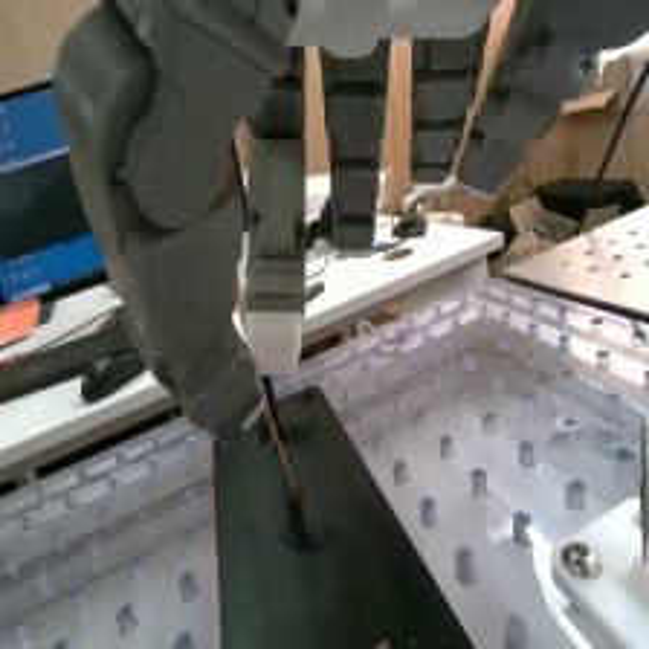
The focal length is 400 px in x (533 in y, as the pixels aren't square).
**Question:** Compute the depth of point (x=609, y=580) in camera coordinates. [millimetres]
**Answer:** 114 mm from the camera.

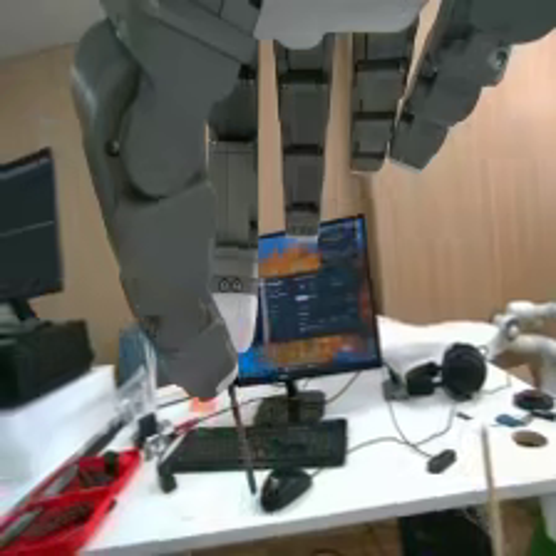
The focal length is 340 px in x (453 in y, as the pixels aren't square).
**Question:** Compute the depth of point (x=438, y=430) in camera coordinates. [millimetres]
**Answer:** 763 mm from the camera.

